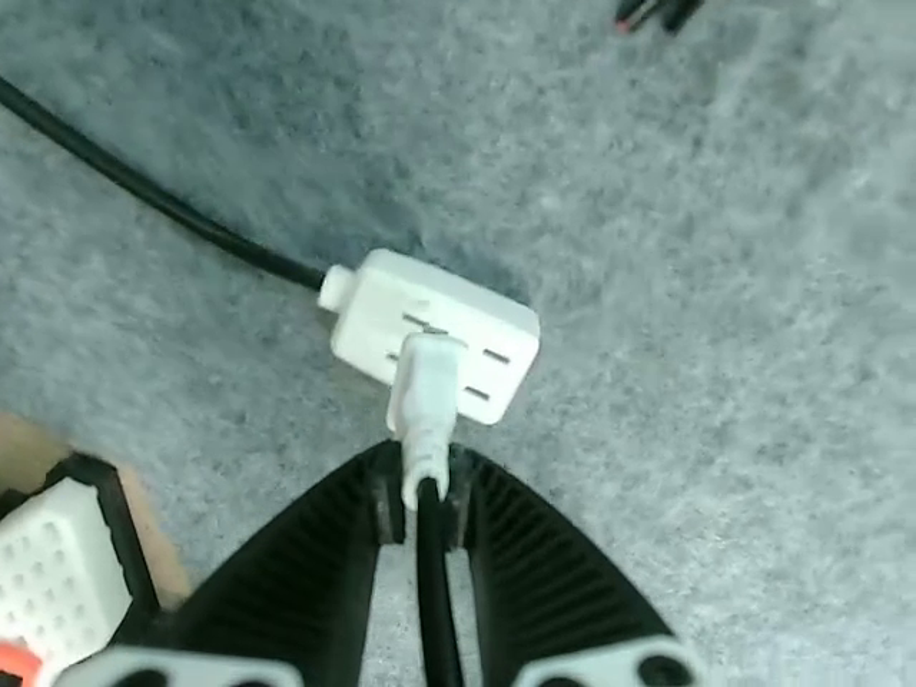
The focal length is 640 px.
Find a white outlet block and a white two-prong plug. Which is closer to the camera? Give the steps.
White outlet block: pixel (480, 337), depth ≈ 15.9 cm
White two-prong plug: pixel (427, 391), depth ≈ 13.0 cm
Compare the depths: 13.0 < 15.9
Closer: white two-prong plug
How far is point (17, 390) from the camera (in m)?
0.19
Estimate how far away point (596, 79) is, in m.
0.15
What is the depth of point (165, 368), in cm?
18.5
